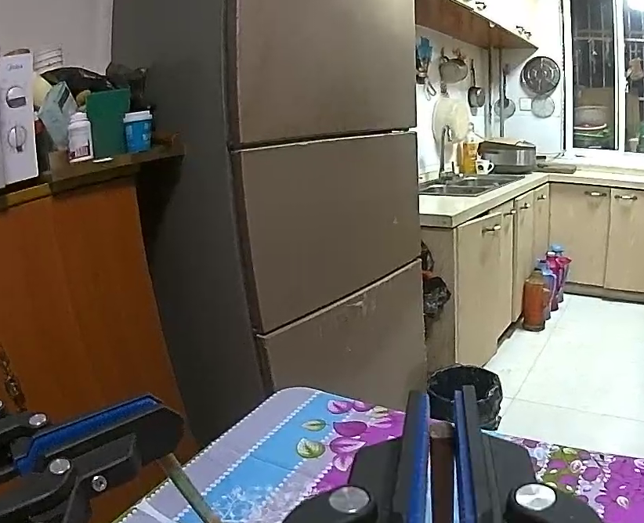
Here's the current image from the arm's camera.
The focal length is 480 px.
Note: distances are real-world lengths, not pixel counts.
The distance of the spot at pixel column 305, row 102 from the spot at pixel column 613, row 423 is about one hundred sixty-two centimetres.
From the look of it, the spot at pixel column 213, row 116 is eighty-five centimetres from the camera.
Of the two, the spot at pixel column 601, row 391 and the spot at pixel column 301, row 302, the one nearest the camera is the spot at pixel column 301, row 302.
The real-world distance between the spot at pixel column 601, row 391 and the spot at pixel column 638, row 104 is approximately two hundred thirteen centimetres.
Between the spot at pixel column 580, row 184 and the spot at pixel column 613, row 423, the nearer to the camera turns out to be the spot at pixel column 613, row 423.
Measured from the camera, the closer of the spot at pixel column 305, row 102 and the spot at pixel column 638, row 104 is the spot at pixel column 305, row 102.
